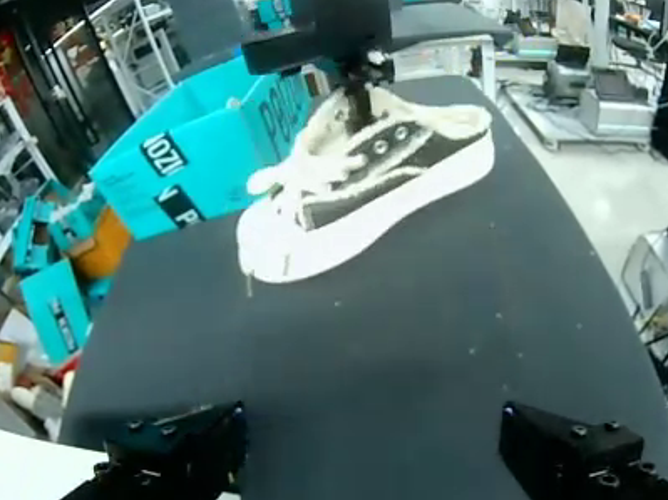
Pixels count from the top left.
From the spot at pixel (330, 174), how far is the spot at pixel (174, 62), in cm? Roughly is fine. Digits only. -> 375
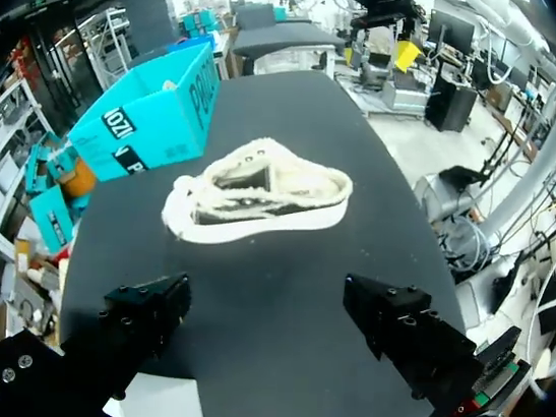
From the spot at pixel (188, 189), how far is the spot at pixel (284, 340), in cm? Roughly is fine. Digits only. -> 22
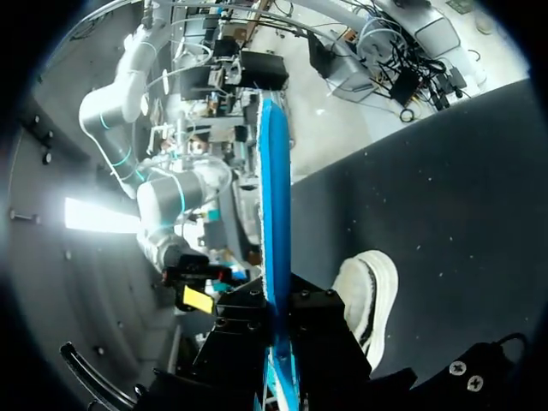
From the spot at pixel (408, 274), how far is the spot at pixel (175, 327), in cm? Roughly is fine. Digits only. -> 608
